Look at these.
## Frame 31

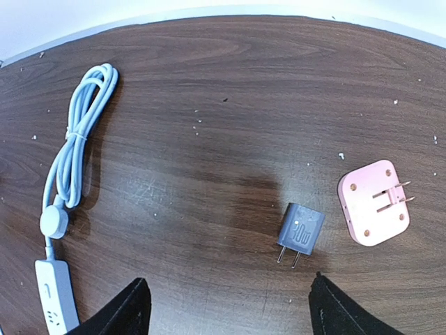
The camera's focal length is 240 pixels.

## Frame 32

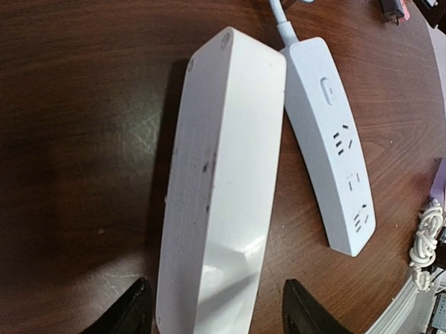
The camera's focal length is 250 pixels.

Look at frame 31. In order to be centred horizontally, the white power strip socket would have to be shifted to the right.
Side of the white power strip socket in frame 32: right.
